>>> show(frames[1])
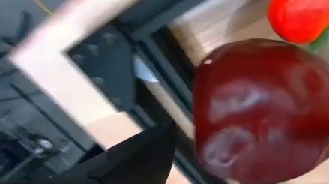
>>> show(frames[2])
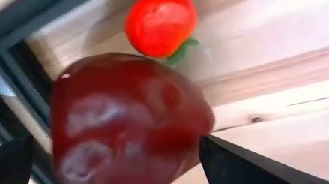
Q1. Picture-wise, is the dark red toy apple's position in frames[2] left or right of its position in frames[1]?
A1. left

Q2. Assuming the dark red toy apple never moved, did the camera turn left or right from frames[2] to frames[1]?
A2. left

